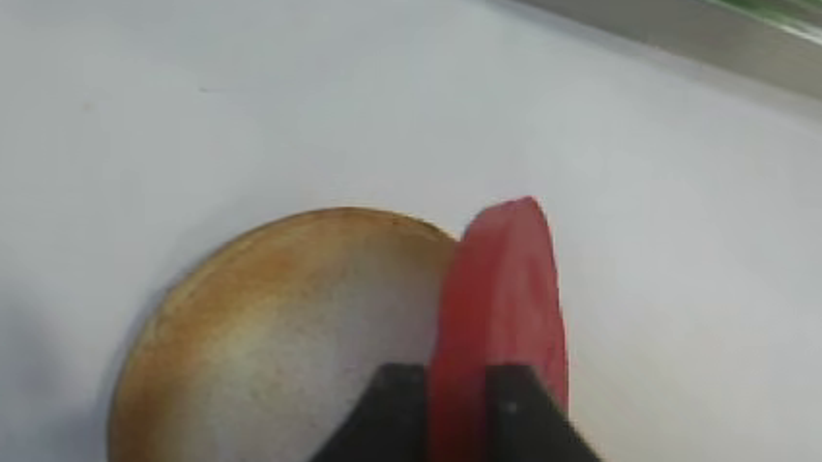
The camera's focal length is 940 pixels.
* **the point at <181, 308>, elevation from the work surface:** 1.5 cm.
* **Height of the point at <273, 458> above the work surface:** 1.5 cm.
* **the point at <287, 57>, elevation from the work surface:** 0.0 cm.
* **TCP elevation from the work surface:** 8.9 cm.
